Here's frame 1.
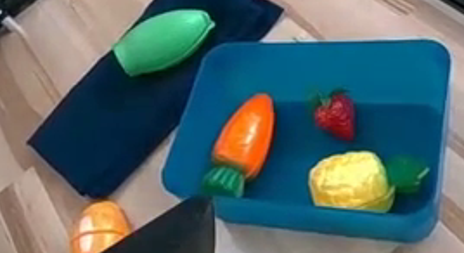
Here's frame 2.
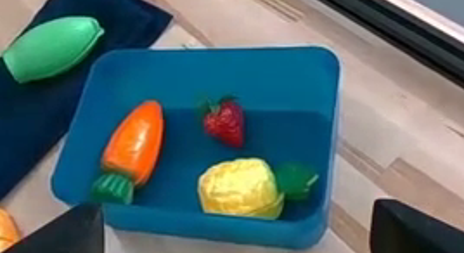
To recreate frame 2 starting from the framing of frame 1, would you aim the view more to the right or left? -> right
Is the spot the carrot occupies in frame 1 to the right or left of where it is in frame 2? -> right
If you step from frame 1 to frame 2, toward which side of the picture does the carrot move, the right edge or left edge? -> left edge
